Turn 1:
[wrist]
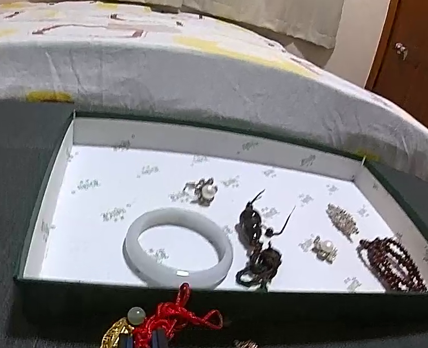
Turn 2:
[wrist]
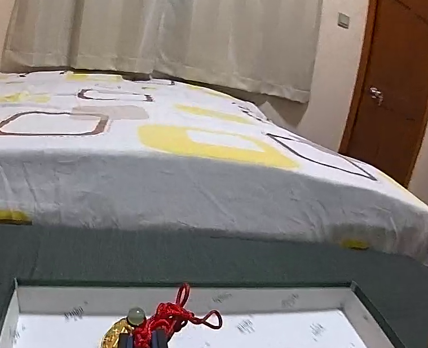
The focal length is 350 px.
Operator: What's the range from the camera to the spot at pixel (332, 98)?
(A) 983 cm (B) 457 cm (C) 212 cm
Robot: C
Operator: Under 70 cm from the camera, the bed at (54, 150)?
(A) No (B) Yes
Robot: B
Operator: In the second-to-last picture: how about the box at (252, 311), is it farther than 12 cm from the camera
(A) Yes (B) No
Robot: A
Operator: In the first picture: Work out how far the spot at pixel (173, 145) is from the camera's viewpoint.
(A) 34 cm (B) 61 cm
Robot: A
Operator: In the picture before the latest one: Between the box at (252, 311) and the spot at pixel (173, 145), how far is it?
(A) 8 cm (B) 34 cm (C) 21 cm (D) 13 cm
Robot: C
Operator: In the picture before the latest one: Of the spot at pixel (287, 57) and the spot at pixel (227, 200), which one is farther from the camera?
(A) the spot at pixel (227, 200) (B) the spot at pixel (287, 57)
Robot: B
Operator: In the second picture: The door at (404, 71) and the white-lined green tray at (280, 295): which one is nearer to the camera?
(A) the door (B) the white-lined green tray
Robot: B
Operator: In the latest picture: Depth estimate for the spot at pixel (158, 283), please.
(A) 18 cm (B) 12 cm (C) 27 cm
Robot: C
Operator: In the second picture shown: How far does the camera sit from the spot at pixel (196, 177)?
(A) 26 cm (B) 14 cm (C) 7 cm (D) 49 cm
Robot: D
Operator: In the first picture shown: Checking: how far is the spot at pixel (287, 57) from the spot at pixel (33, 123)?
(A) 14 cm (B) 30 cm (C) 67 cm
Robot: C
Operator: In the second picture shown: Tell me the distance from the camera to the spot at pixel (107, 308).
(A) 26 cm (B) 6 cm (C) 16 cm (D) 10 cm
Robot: A
